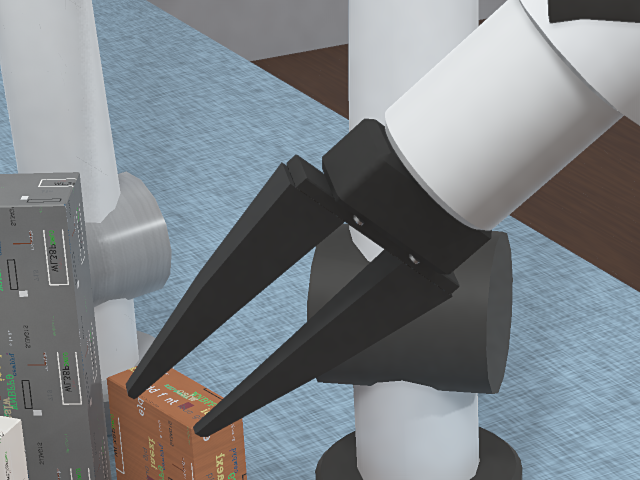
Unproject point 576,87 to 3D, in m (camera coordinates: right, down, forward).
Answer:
(0.094, -0.056, 0.782)

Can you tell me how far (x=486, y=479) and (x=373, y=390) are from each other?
10.2 cm

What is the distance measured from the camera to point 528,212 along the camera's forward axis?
3872 millimetres

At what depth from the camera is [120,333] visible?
61.43 inches

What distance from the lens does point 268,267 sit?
0.832m

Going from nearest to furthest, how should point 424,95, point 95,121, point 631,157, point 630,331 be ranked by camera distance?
1. point 424,95
2. point 95,121
3. point 630,331
4. point 631,157

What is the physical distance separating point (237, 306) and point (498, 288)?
0.535 metres

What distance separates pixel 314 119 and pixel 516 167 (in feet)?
4.411

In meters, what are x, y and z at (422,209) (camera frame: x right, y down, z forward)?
(0.039, -0.012, 0.822)

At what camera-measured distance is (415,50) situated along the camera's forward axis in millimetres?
1302

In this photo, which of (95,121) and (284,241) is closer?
(284,241)

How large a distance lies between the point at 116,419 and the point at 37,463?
5.5 cm

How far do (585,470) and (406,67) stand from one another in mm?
344

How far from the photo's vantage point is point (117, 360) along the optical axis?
5.133 ft

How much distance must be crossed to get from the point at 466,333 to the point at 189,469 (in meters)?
0.201

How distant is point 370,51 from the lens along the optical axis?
1.313 meters

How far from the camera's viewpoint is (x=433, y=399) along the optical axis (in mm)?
1365

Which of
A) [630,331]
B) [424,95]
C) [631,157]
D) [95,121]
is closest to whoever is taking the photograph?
[424,95]

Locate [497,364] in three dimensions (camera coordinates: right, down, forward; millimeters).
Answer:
(114, 80, 1370)

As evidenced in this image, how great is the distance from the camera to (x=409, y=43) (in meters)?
1.301

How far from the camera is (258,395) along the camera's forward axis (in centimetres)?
87.9

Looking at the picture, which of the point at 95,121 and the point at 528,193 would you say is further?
the point at 95,121

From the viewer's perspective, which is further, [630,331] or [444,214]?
[630,331]
